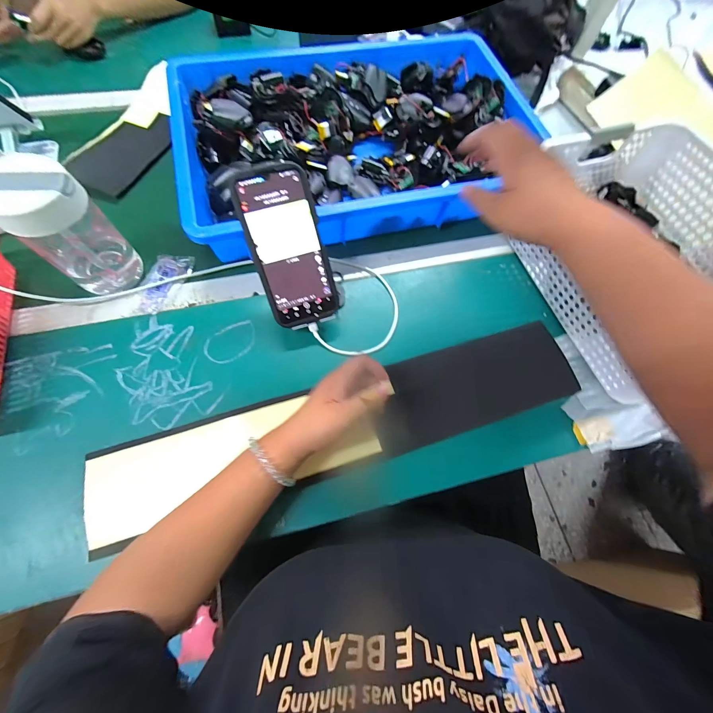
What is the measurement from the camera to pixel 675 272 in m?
0.218

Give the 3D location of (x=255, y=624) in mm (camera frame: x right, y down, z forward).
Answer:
(-71, 188, 213)

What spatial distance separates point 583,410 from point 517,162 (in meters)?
0.309

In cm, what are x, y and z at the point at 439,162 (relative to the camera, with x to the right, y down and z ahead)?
(13.7, -31.9, 50.1)

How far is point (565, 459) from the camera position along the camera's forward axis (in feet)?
3.640

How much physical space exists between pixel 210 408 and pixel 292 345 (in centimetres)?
12.5

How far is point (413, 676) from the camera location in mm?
172

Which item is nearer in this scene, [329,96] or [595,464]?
[329,96]

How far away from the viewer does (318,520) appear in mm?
339

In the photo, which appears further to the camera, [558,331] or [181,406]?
[558,331]

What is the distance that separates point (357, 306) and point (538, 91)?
2.003ft

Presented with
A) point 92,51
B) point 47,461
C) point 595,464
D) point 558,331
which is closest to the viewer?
point 47,461

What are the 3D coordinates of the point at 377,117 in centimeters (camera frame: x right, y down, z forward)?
(3.7, -42.0, 53.4)

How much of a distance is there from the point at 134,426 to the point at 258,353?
0.532ft

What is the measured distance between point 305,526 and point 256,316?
0.267 meters

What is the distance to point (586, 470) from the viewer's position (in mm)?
1096

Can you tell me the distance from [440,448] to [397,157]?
1.603 feet

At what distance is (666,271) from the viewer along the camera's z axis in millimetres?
223

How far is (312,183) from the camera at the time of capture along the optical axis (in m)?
0.473

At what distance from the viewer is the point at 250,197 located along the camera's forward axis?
0.328 metres

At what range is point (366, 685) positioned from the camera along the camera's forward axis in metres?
0.169

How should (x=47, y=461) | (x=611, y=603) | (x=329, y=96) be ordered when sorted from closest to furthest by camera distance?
(x=611, y=603) → (x=47, y=461) → (x=329, y=96)
